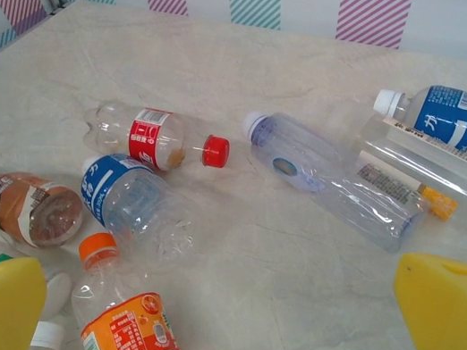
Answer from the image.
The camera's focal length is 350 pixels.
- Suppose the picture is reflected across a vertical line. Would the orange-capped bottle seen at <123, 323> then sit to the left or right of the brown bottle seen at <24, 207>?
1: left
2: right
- 1: left
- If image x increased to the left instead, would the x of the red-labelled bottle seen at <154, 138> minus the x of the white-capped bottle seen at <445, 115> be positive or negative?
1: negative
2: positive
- 2: positive
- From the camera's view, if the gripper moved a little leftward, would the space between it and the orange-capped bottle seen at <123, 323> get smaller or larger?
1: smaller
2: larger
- 1: smaller
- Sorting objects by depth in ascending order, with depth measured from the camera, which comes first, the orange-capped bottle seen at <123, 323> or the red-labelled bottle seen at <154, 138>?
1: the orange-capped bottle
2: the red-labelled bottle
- 1: the orange-capped bottle
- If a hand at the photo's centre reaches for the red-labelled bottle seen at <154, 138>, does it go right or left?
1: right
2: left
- 2: left
